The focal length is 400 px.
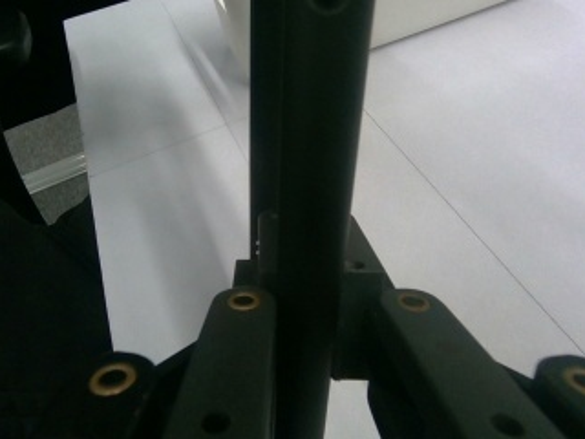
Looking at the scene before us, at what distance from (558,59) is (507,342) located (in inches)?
8.91

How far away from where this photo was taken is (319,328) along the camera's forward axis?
0.253ft

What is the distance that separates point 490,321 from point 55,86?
137.7 centimetres

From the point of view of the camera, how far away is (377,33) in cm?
31.4

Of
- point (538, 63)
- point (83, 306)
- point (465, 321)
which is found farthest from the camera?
point (538, 63)

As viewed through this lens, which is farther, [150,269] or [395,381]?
[150,269]

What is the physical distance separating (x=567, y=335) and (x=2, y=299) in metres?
0.29

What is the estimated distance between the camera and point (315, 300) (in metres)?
0.07

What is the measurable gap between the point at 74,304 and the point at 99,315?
0.056ft

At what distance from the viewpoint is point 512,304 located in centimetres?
19.8

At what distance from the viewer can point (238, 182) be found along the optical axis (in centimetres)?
26.0

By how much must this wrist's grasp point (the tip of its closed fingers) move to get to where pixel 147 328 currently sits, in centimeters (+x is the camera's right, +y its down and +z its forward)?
(-7.9, 5.2, 9.4)

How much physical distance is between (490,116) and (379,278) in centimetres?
23.6

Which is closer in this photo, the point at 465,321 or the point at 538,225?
the point at 465,321

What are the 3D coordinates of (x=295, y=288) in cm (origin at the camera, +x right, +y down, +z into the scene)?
(0.0, 1.3, 7.4)

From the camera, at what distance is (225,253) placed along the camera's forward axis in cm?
22.9

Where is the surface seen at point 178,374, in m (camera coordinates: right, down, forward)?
(-0.019, 0.026, 0.065)

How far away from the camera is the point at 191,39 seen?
367mm

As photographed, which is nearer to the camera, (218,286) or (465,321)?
(465,321)

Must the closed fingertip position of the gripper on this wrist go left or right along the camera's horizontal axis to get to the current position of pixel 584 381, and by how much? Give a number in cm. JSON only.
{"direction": "right", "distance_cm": 4.1}

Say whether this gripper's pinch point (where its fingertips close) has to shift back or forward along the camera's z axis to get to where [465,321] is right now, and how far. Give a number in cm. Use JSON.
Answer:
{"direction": "forward", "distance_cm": 8.3}

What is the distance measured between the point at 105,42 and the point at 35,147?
1.19m

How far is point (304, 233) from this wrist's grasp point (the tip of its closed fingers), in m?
0.04

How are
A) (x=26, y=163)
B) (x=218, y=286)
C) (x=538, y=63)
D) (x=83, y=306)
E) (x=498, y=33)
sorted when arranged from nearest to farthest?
(x=218, y=286), (x=83, y=306), (x=538, y=63), (x=498, y=33), (x=26, y=163)

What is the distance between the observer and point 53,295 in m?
0.23

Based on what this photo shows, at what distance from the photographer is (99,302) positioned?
25.2 cm

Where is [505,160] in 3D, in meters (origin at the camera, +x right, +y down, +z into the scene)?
(0.129, -0.036, 0.250)
